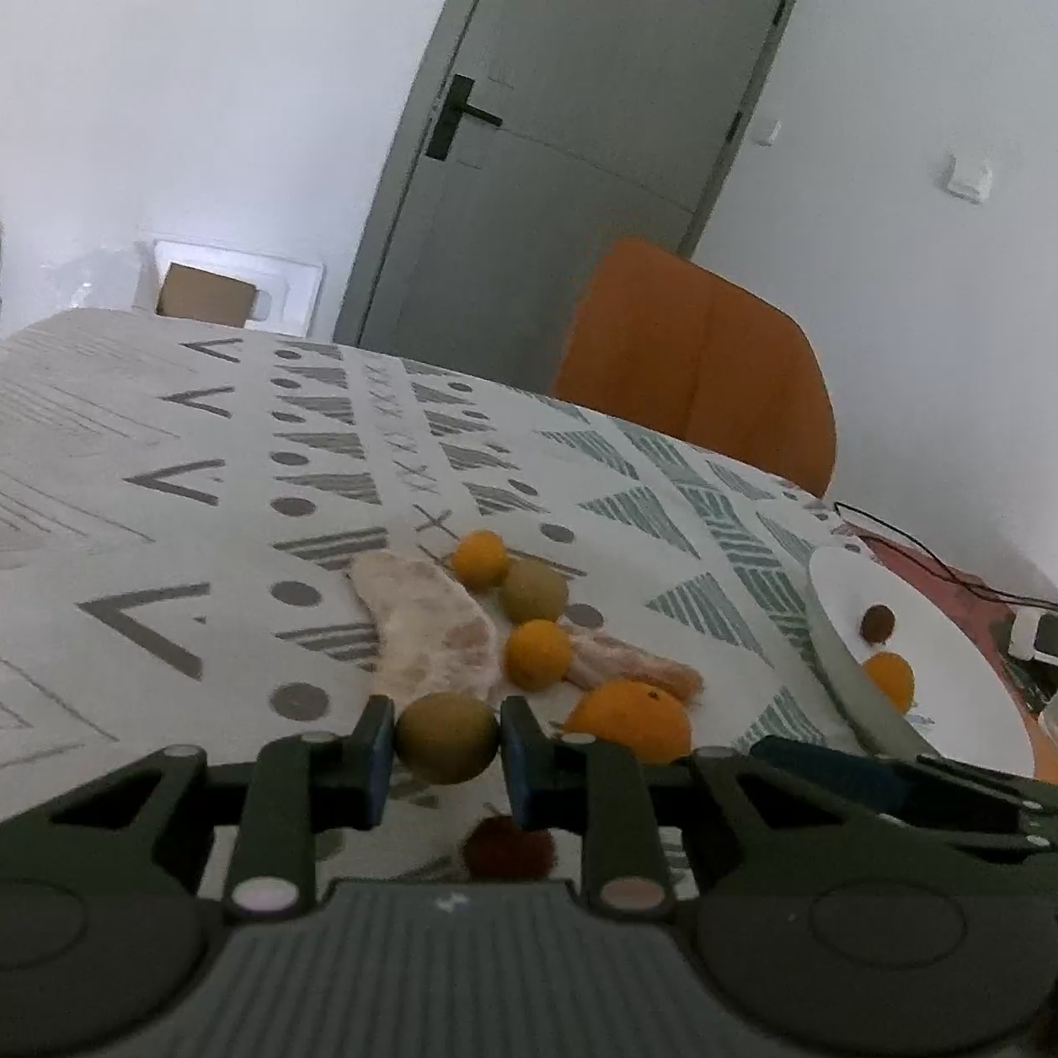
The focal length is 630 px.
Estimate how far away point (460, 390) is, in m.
0.441
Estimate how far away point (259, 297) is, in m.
1.456
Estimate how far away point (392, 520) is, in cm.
26.9
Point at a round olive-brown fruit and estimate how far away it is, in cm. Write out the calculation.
Location: (446, 742)
Opposite edges: (447, 691), (447, 785)
Size in the image = 785 - 691 = 94 px
True size ≈ 2.1 cm
Depth = focal length * true size / size in the image = 630 * 2.1 / 94 = 14.1 cm
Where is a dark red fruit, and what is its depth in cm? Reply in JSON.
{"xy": [508, 847], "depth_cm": 15.1}
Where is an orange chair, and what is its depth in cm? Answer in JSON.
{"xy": [702, 371], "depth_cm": 78.2}
